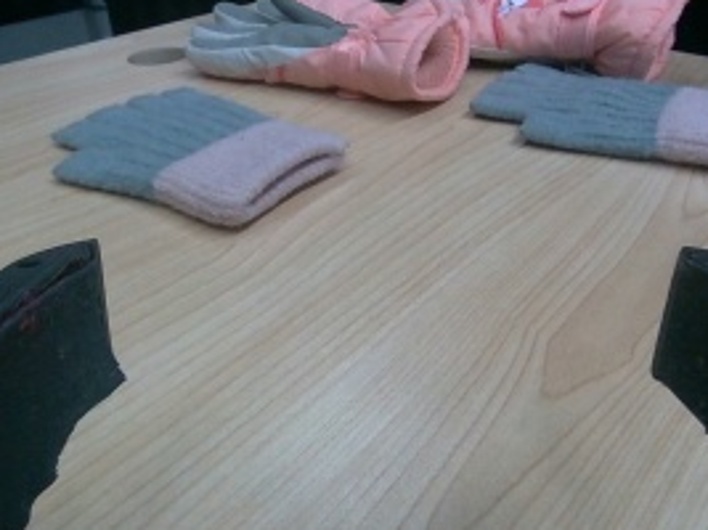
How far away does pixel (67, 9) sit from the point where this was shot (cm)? The camera is 149 cm from pixel (67, 9).
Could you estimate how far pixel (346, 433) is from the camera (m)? Roughly 0.16 m from the viewpoint.
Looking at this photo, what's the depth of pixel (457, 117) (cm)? About 34 cm.
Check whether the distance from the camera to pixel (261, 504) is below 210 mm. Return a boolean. true
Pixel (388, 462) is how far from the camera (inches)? The depth is 6 in.
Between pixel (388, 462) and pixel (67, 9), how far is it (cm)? About 172 cm, straight-line.
